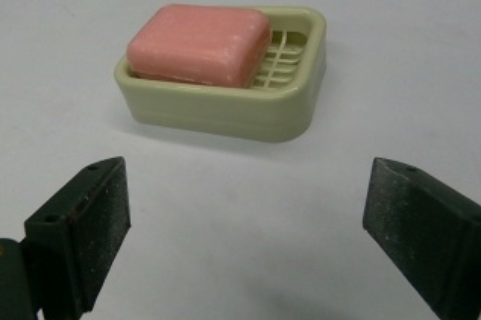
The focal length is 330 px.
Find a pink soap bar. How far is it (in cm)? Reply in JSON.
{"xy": [201, 44], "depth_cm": 18.2}
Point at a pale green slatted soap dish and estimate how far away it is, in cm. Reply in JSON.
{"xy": [263, 112], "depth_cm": 17.5}
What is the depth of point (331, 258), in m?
0.147
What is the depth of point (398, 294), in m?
0.134
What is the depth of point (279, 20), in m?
0.212
